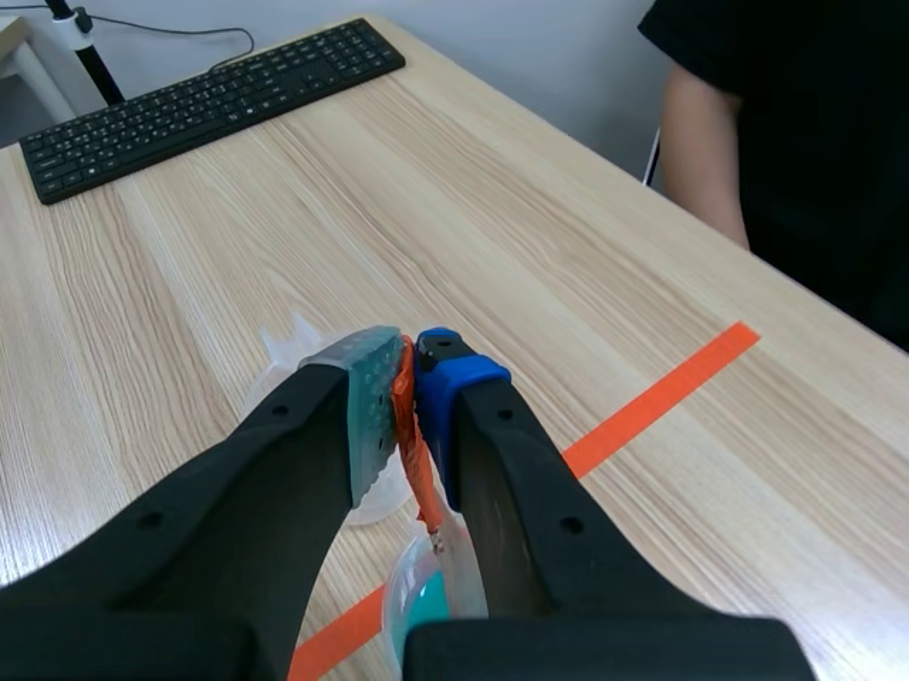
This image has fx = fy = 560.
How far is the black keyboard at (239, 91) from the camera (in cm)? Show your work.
Physical size ≈ 42.2 cm
Endpoints: (29, 174), (382, 36)
Size in the image = √((382 - 29)² + (174 - 36)²) = 379 px
Distance = focal length × physical size / size in the image = 560 × 42.2 / 379 = 62.4 cm
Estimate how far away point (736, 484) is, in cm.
34.1
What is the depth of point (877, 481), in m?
0.335
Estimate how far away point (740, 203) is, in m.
0.592
